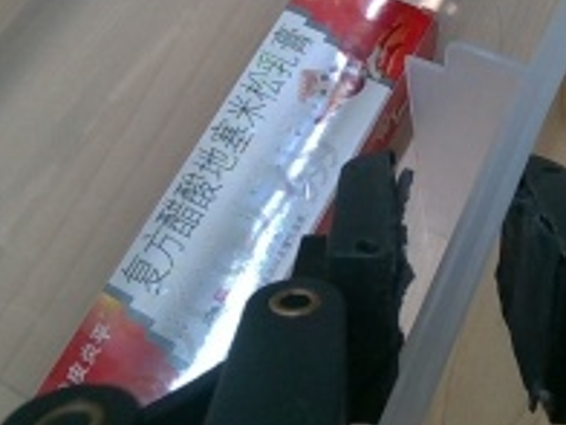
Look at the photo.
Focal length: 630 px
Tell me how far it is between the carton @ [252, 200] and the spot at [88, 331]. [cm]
About 5.0 cm, straight-line.
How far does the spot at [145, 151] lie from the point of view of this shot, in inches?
Around 8.1 in.
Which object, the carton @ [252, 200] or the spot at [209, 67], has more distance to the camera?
The spot at [209, 67] is further.
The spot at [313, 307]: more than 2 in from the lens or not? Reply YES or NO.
YES
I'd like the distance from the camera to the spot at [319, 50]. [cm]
17.2 cm, roughly.
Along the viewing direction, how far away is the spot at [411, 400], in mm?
The camera is 82 mm from the spot at [411, 400].
